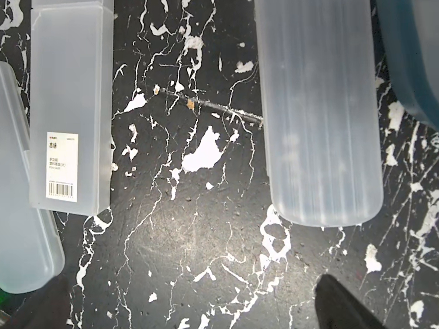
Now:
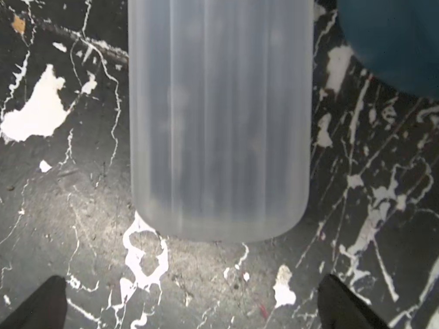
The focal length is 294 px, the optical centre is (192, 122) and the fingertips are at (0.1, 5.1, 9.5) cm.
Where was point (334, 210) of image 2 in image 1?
[403, 206]
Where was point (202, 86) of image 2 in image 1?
[307, 132]
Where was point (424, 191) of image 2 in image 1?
out of view
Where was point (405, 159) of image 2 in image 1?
out of view
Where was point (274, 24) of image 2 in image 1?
[351, 91]
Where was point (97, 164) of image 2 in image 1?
[241, 183]
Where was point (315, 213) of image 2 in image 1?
[390, 209]
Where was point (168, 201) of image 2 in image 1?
[292, 202]
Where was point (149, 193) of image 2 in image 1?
[281, 197]
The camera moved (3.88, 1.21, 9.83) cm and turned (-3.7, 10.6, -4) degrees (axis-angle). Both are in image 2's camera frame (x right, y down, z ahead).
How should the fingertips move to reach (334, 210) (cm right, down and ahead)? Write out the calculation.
Same point in image 1: (403, 206)
Lens distortion: small
Without the rotation = (403, 206) rotated by (3.7, -10.6, 4) degrees = (322, 189)
Parallax in y = 189 − 210 = -21 px
Pixels from centre = 189 − 122 = 67 px
Depth = (focal length × move down − pixels from centre × move ahead) / parallax = (294 × 1.21 − 67 × 9.83) / (-21) = (355.74 − 658.61) / (-21) = -302.87 / (-21) = 14.4 cm
Right of the camera ≈ 7.0 cm
Down from the camera ≈ 4.0 cm
From the fingertips = (right, down, depth) − fingertips = (7.0, 4.0, 14.4) − (0.1, 5.1, 9.5) = (6.9, -1.1, 4.9) cm
If I closed now, would that point be between the fingertips? no
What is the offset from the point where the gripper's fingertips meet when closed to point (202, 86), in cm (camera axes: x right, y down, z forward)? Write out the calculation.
Same point in image 1: (307, 132)
Lens distortion: small
Without the rotation = (307, 132) rotated by (3.7, -10.6, 4) degrees = (248, 119)
Parallax in x = 248 − 202 = 46 px
Pixels from centre = 248 − 192 = 56 px
Depth = (focal length × move right − pixels from centre × move ahead) / parallax = (294 × 3.88 − 56 × 9.83) / 46 = (1140.72 − 550.48) / 46 = 590.24 / 46 = 12.8 cm
Right of the camera = (x − centre x) × depth / focal length = (202 − 192) × 12.8 / 294 = 0.4 cm
Down from the camera = (y − centre y) × depth / focal length = (86 − 122) × 12.8 / 294 = -1.6 cm
From the fingertips = (right, down, depth) − fingertips = (0.4, -1.6, 12.8) − (0.1, 5.1, 9.5) = (0.3, -6.7, 3.3) cm
If I closed now, would that point be between the fingertips? no
